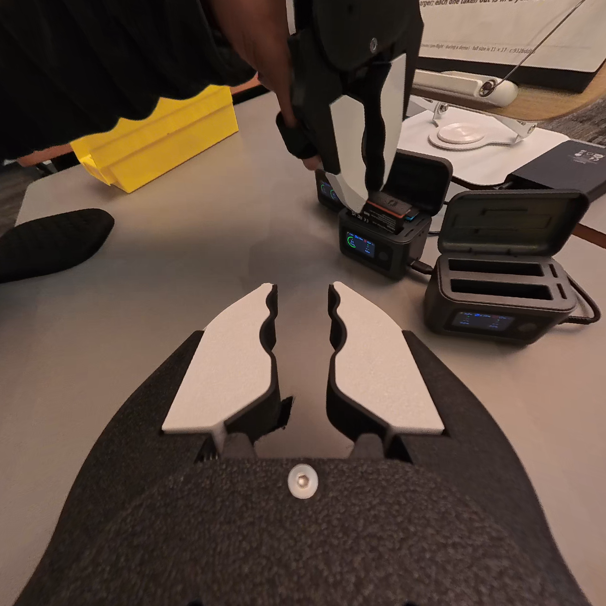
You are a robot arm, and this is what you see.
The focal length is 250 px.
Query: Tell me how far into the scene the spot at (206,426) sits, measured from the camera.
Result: 2.5 in
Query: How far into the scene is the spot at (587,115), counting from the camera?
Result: 66.7 in
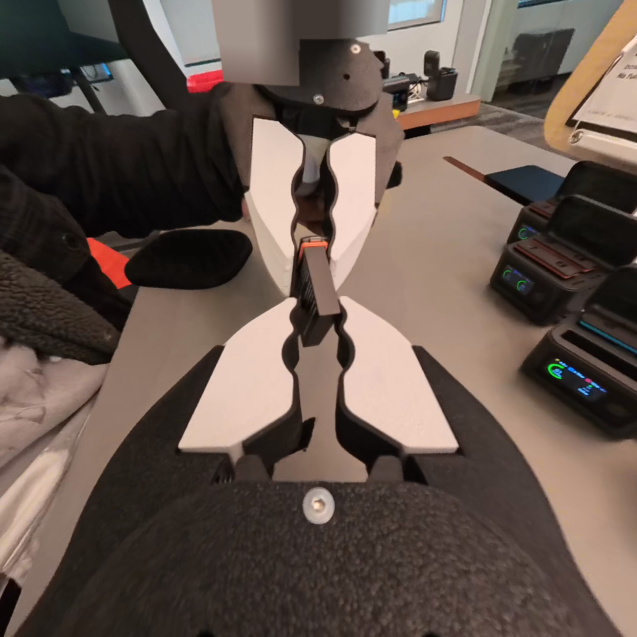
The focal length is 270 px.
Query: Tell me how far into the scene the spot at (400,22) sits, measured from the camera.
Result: 116.3 in
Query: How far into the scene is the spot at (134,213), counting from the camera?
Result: 12.5 in
